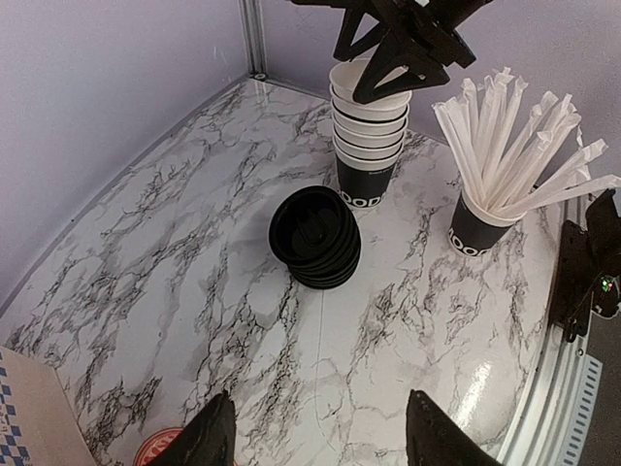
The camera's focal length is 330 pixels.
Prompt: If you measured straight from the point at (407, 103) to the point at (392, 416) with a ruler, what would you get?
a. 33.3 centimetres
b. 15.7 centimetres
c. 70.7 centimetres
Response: a

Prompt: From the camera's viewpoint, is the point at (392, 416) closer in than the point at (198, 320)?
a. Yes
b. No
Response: a

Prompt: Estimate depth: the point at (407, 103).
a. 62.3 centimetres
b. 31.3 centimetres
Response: b

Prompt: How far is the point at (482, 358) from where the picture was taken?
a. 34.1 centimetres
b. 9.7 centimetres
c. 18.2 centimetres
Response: a

